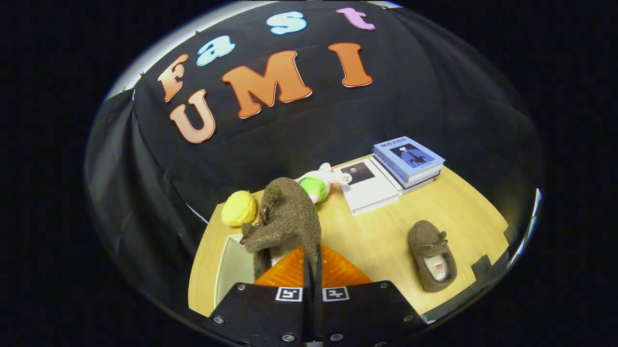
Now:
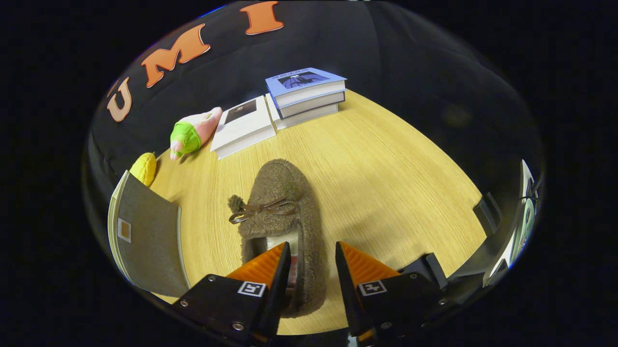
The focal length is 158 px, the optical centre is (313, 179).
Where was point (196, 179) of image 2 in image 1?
[332, 229]
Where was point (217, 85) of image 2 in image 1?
[319, 139]
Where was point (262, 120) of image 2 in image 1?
[389, 189]
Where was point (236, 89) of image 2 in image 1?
[335, 144]
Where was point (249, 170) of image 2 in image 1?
[389, 226]
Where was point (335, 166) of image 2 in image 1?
[442, 223]
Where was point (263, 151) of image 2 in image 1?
[394, 211]
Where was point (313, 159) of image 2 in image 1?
[430, 218]
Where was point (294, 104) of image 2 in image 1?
[415, 180]
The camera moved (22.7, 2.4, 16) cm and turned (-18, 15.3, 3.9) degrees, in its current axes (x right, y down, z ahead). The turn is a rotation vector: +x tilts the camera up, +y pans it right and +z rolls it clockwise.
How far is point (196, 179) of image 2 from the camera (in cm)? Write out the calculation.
In image 1: (332, 229)
Lens distortion: too large to triangulate
Depth ~ 31.5 cm
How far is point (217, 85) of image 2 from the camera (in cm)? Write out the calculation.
In image 1: (319, 139)
Lens distortion: too large to triangulate
Depth ~ 45.5 cm
